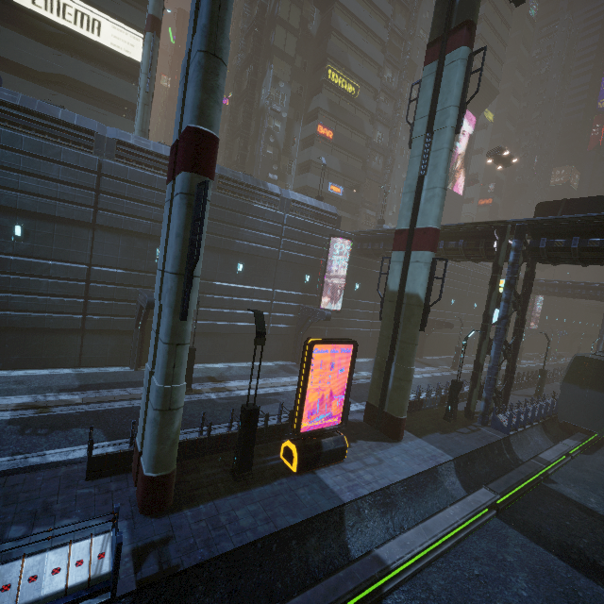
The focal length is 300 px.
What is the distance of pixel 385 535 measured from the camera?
32.4 ft

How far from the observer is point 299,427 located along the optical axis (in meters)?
10.9

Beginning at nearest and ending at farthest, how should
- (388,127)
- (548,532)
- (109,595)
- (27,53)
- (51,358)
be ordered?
1. (109,595)
2. (548,532)
3. (51,358)
4. (27,53)
5. (388,127)

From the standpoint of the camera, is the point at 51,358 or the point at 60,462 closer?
the point at 60,462

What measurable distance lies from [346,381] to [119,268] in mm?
15036

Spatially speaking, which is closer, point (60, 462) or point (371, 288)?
point (60, 462)

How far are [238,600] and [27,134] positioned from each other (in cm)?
2130

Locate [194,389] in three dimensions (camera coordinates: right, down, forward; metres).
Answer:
(-6.01, 4.90, 16.95)

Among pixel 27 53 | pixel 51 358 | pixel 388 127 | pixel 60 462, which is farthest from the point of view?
pixel 388 127

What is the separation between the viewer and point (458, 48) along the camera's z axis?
13398mm

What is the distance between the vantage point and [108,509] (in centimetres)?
820

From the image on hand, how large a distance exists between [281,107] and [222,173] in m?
18.3

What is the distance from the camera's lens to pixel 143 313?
57.1ft

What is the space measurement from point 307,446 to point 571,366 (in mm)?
20728

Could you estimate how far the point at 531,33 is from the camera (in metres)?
74.6

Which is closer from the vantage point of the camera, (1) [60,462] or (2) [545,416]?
(1) [60,462]

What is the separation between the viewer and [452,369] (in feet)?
107

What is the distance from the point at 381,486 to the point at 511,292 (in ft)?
44.0

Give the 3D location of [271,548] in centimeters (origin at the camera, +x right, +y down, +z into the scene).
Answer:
(-82, 663, 811)

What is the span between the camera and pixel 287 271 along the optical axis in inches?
971

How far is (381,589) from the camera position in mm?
8047

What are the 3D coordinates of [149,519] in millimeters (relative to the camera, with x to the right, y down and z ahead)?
(-4069, 5808, 8062)

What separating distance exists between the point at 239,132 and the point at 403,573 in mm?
38972
